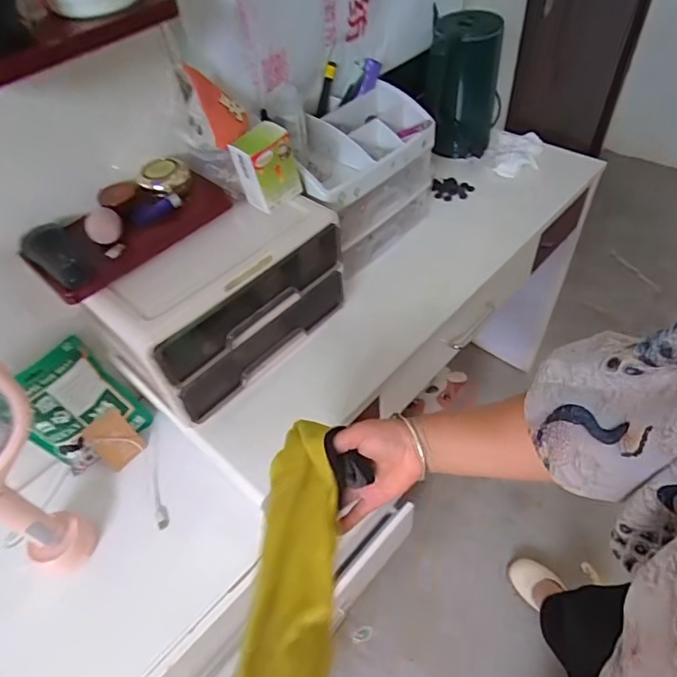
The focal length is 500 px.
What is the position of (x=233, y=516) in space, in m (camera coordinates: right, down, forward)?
(-0.190, 0.321, 0.893)

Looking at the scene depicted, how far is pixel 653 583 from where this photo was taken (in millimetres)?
301

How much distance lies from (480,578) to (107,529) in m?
0.892

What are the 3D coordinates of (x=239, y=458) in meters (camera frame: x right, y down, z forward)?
(-0.142, 0.173, 0.710)

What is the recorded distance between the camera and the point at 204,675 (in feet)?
2.450

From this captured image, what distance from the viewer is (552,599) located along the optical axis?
3.589 feet

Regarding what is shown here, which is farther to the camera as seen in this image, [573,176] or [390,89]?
[573,176]

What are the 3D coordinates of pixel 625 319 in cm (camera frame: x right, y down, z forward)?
(98.2, -6.4, 169.6)

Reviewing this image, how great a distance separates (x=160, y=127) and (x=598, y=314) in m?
1.540

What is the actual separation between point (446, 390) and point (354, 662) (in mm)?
691

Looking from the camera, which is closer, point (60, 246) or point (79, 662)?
point (60, 246)

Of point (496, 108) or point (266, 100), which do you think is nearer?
point (266, 100)

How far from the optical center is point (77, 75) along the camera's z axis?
621 millimetres

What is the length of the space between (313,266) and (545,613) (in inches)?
36.50

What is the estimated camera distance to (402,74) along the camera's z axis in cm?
108.7

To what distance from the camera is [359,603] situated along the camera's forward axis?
4.000 ft

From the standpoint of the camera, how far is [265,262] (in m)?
0.643

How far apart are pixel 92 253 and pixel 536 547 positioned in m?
1.203

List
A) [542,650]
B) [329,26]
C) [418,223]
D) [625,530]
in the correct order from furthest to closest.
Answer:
[542,650] → [418,223] → [329,26] → [625,530]

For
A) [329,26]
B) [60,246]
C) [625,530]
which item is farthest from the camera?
[329,26]

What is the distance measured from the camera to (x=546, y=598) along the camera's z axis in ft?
3.629

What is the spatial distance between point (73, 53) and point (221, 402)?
1.477 ft

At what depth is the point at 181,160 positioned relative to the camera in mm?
703
